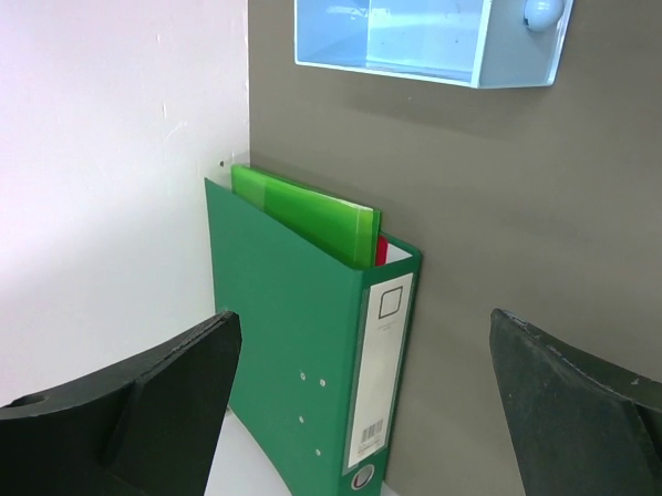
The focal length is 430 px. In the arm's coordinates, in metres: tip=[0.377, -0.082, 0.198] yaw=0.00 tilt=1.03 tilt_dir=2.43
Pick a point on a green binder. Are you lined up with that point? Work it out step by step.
Green binder: pixel (299, 367)
Where the gripper would land if lowered vertically: (598, 247)
Gap right in the picture ≈ -0.214 m
Gap up in the picture ≈ -0.140 m
Picture right, in the arm's axes = (cos(yaw), sin(yaw)) = (cos(0.00), sin(0.00)) = (1.000, 0.000)
Picture up, in the arm's axes = (-sin(yaw), cos(yaw)) = (0.000, 1.000)
Move = gap right · picture right + gap up · picture up = -0.214 · (1.000, 0.000) + (-0.140) · (0.000, 1.000) = (-0.214, -0.140) m
New position = tip + move = (0.377, -0.082) + (-0.214, -0.140) = (0.163, -0.222) m
Distance to move = √((-0.214)² + (-0.140)²) = 0.256 m
Lined up (within 0.02 m)? 0.256 ≥ 0.02, so no
